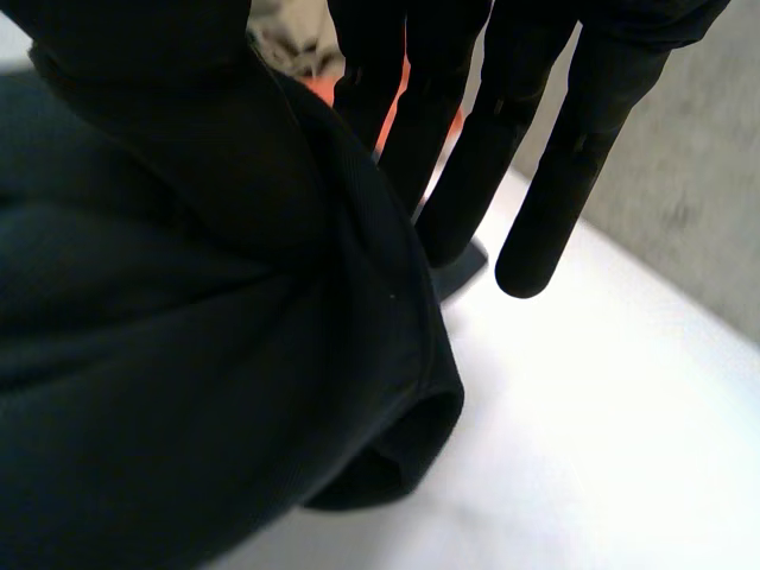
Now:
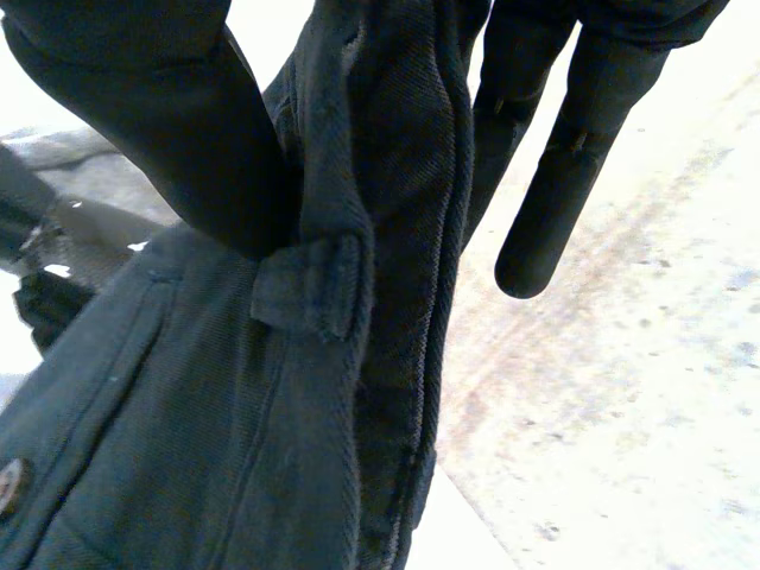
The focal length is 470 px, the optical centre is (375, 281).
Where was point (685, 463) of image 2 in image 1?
out of view
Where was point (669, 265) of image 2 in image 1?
out of view
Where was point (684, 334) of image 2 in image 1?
out of view
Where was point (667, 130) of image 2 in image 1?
out of view
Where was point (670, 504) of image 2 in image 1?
out of view
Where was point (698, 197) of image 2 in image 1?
out of view
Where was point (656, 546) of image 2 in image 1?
out of view
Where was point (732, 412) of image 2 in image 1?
out of view
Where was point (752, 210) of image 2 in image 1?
out of view
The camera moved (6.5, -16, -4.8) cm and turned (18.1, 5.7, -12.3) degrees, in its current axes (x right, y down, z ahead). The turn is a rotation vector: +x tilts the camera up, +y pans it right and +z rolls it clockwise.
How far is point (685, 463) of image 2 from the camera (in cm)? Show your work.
Match in image 1: out of view, so can't triangulate
Depth by eye ~ 54.5 cm
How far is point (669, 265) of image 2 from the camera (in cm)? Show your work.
Match in image 1: out of view, so can't triangulate
Depth by eye ~ 58.9 cm
